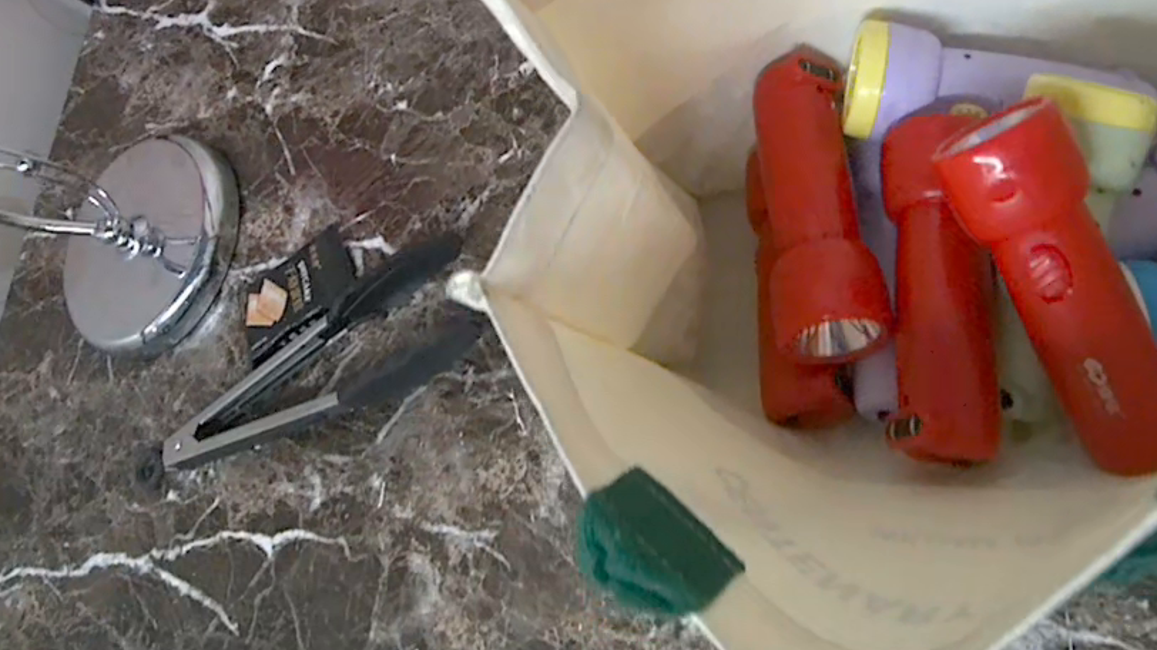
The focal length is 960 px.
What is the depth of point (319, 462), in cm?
55.4
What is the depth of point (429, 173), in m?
0.58
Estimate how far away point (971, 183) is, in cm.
31.5
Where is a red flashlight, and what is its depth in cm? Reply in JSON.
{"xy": [827, 294], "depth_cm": 35.9}
